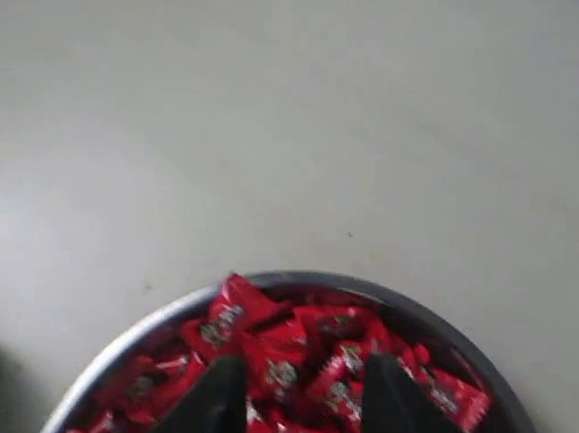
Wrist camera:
How far ahead, along the approach direction, is the steel bowl at pixel (403, 314) from the gripper fingers? I need it in m.
=> 0.145 m.
What's the lateral misalignment of the steel bowl at pixel (403, 314) relative to the jaws? I need it in m.
=> Probably 0.049 m to the right.
